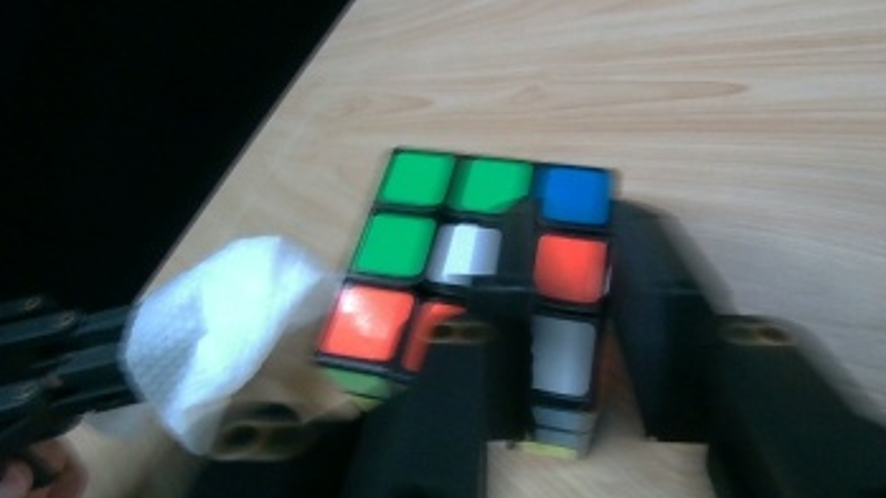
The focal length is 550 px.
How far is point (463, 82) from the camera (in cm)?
29.8
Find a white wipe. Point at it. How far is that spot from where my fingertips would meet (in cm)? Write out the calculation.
Where the fingertips would meet: pixel (563, 255), depth ≈ 11.2 cm
White wipe: pixel (211, 321), depth ≈ 17.9 cm
Ahead = object depth - fingertip depth = 17.9 - 11.2 = 6.7 cm
Right of the fingertips ≈ -10.9 cm
Down from the fingertips ≈ 2.6 cm
Straight-line distance = √(ahead² + right² + down²) = √(6.7² + (-10.9)² + 2.6²) = 13.1 cm
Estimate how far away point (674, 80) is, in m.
0.202
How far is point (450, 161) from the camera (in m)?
0.124
